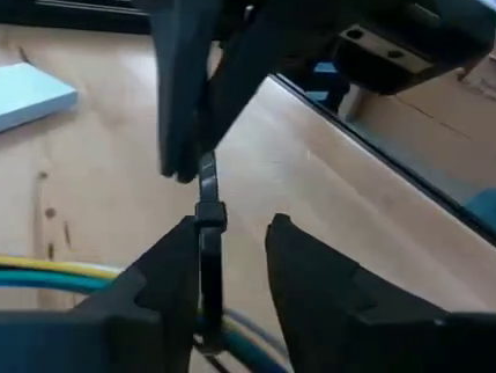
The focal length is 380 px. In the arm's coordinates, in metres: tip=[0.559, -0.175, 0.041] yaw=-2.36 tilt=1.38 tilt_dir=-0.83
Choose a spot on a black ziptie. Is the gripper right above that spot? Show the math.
Black ziptie: pixel (208, 260)
Going straight down, the gripper lands at: (200, 327)
Offset right in the image ~ -0.009 m (measured in the arm's xy plane; from this camera angle, the point appears right of the landing spot)
Offset up in the image ~ -0.018 m (measured in the arm's xy plane; from this camera angle, the point appears above the landing spot)
Image right, in the arm's axes = (cos(yaw), sin(yaw)) = (cos(-2.36), sin(-2.36)) = (-0.710, -0.704)
Image up, in the arm's axes = (-sin(yaw), cos(yaw)) = (0.704, -0.710)
Move = offset right * image right + offset up * image up = -0.009 * (-0.710, -0.704) + (-0.018) * (0.704, -0.710) = (-0.006, 0.019) m
Goal = tip + move = (0.559, -0.175) + (-0.006, 0.019) = (0.553, -0.156) m
Distance to move = sqrt((-0.006)**2 + 0.019**2) = 0.01992 m
Lined up (within 0.02 m)? 0.01992 < 0.02, so yes
